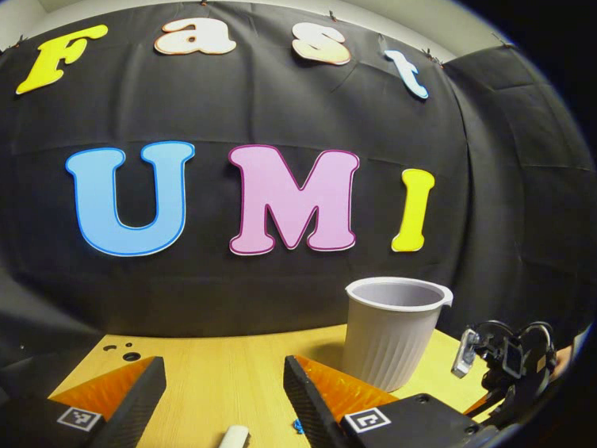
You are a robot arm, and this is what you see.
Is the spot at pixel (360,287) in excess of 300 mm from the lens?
yes
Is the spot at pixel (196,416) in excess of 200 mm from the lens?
yes
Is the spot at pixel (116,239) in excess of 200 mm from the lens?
yes
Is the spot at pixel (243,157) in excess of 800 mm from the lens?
no
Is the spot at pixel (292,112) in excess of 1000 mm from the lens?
no
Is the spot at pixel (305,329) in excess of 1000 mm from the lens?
no
